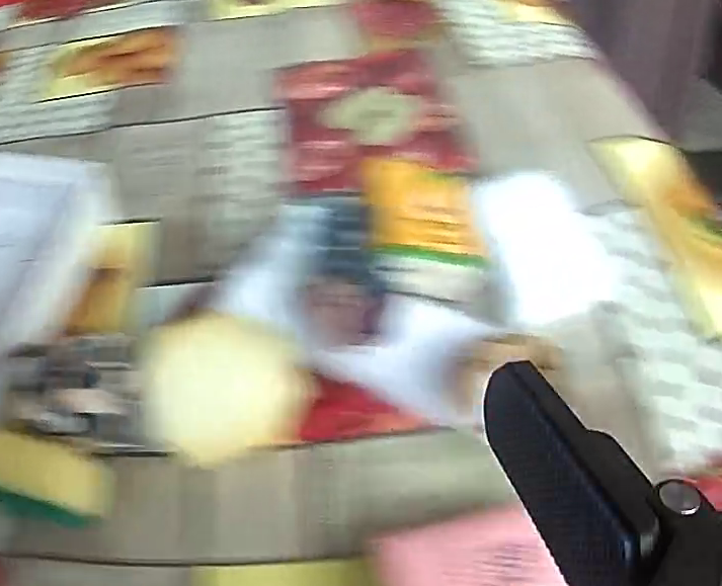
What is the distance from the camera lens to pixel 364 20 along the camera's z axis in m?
0.520

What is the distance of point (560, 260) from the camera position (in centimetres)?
31.7

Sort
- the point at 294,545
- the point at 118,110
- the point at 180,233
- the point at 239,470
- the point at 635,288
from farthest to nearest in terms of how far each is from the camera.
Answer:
the point at 118,110 → the point at 180,233 → the point at 635,288 → the point at 239,470 → the point at 294,545

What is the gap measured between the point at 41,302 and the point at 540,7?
0.477 m

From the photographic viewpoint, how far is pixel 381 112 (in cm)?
43.5

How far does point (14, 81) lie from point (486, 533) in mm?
529

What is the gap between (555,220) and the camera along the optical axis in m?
0.330

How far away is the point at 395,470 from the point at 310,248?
11.5 cm

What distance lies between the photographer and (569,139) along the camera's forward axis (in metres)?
0.394

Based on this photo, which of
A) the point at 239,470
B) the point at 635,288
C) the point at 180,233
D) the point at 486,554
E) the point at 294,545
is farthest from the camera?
the point at 180,233

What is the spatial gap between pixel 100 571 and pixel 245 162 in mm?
275

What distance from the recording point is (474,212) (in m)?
0.338

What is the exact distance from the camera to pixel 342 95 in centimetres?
45.0

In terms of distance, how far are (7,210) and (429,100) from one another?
308 millimetres

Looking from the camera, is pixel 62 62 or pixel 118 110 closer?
pixel 118 110

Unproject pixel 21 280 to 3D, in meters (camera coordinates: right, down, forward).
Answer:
(-0.198, -0.002, 0.331)

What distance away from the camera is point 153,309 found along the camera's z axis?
32.7 centimetres

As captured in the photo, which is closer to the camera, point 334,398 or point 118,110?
point 334,398

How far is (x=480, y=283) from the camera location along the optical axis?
1.061 ft

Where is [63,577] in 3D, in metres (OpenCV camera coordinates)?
(-0.118, 0.128, 0.228)

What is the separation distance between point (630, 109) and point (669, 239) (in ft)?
0.422

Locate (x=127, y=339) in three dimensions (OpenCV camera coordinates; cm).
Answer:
(-9.8, 2.2, 25.3)

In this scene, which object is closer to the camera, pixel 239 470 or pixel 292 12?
pixel 239 470
